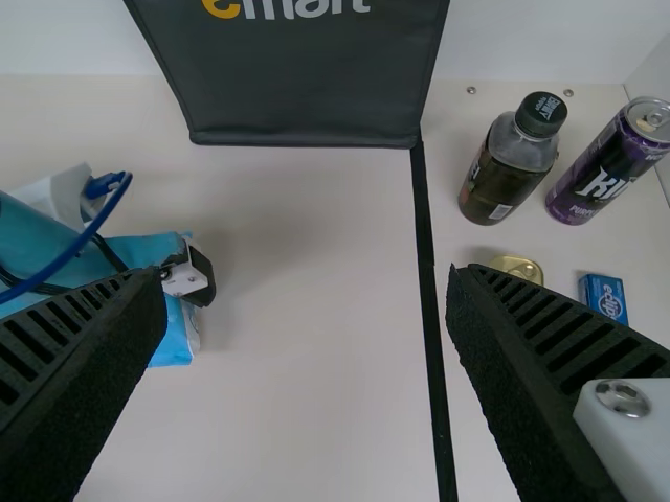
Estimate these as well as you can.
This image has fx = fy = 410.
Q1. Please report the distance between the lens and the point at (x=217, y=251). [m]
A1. 0.480 m

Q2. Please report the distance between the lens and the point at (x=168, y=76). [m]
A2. 0.455 m

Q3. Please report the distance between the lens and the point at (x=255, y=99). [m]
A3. 0.482 m

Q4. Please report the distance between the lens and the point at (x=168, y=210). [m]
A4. 0.501 m

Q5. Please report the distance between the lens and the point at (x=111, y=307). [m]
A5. 0.091 m

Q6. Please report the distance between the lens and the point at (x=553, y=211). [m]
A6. 0.498 m

